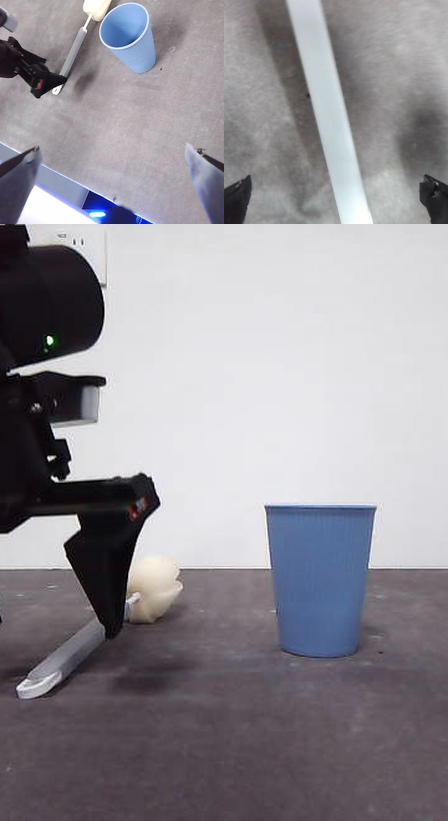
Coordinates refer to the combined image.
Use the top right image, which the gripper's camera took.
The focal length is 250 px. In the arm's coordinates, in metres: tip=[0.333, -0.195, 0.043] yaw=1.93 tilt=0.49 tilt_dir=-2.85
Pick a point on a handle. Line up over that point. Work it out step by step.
Handle: pixel (330, 127)
Where the gripper would land: (336, 182)
Gap right in the picture ≈ -0.003 m
Gap up in the picture ≈ 0.032 m
Picture right, in the arm's axes = (cos(yaw), sin(yaw)) = (cos(1.93), sin(1.93)) = (-0.352, 0.936)
Picture up, in the arm's axes = (-sin(yaw), cos(yaw)) = (-0.936, -0.352)
Move = gap right × picture right + gap up × picture up = -0.003 × (-0.352, 0.936) + 0.032 × (-0.936, -0.352) = (-0.029, -0.014) m
Target = tip + move = (0.333, -0.195) + (-0.029, -0.014) = (0.304, -0.209) m
Distance to move = √((-0.029)² + (-0.014)²) = 0.032 m
Lined up to begin with (within 0.02 m)? 0.032 ≥ 0.02, so no
